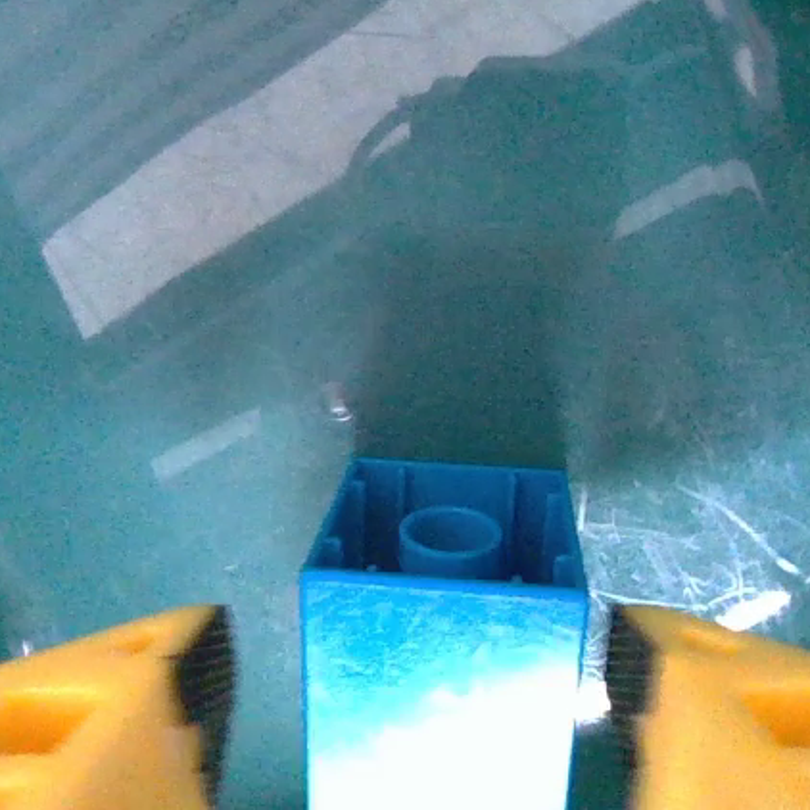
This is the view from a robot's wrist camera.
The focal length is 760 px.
Prompt: What's the horizontal offset of the blue lego from the tool tip in this view? In cm, please. Positive means left.
Response: -0.2

Prompt: Find the gripper-frame vertical offset from the pointing axis to the blue lego. In cm, please. Positive means down.
Response: -1.6

